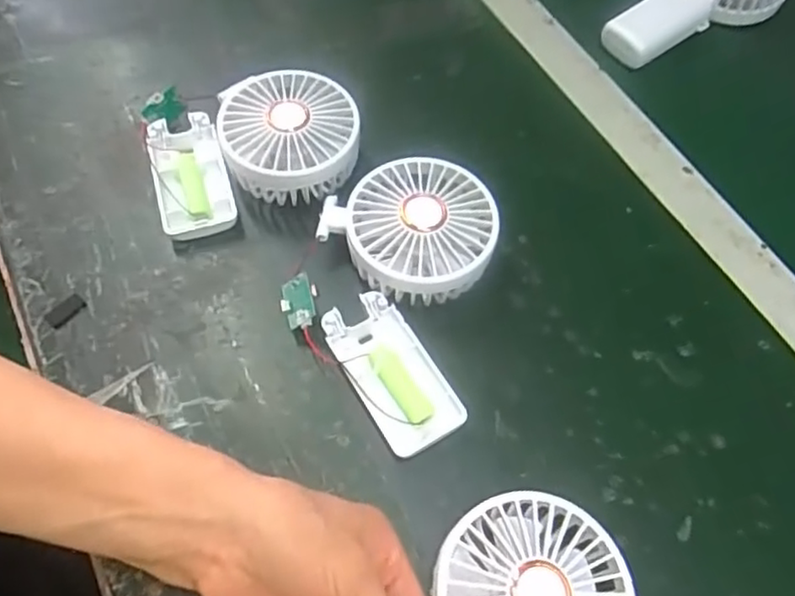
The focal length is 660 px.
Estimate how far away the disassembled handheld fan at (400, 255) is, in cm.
38.0
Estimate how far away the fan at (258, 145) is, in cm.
42.2
